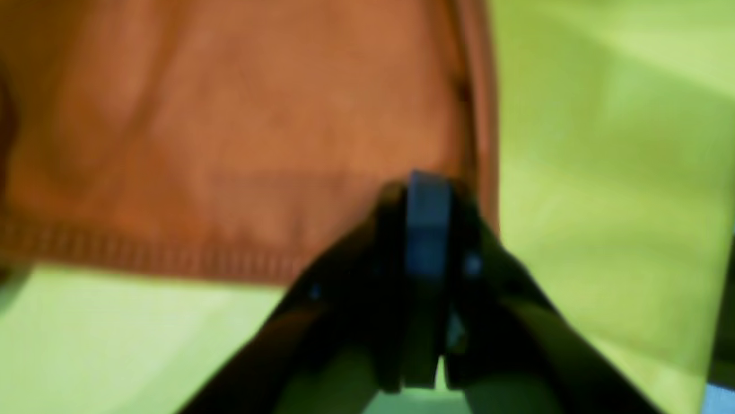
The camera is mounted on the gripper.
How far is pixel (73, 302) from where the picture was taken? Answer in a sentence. Measured from the camera, pixel (73, 302) is 0.140 metres away.
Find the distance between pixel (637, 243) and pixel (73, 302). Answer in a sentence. The Euclidean distance from pixel (637, 243) to pixel (73, 302) measures 0.164 metres.
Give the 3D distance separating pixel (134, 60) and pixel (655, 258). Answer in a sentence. The 3D distance between pixel (134, 60) and pixel (655, 258) comes to 0.166 metres.
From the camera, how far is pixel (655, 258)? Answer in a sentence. Along the camera's viewing axis, pixel (655, 258) is 0.140 metres out.
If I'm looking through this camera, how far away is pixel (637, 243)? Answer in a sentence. The photo places pixel (637, 243) at a depth of 0.141 metres.
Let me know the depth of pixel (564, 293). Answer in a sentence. From the lens, pixel (564, 293) is about 0.137 metres away.
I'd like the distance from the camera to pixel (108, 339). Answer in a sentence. The distance between the lens and pixel (108, 339) is 0.138 metres.
